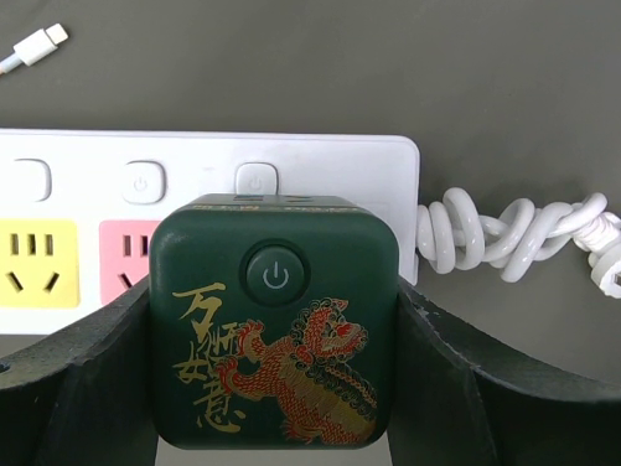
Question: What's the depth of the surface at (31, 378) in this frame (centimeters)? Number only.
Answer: 6.8

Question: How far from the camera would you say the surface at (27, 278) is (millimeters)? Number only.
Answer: 177

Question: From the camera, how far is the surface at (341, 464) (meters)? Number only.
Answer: 0.230

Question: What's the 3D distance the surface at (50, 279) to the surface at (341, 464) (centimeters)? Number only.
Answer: 15.3

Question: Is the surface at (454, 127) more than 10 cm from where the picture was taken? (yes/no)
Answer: yes

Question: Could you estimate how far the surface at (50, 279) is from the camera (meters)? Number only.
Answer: 0.178

